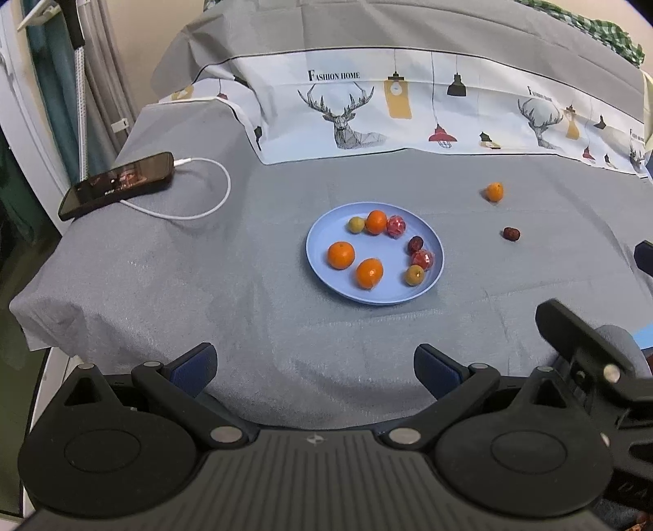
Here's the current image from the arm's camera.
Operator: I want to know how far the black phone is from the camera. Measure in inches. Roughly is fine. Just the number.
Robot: 12
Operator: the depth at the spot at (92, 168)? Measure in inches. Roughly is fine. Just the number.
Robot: 26
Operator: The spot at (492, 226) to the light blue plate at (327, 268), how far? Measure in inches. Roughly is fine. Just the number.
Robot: 12
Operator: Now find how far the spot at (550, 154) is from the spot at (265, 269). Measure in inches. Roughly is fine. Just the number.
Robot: 33
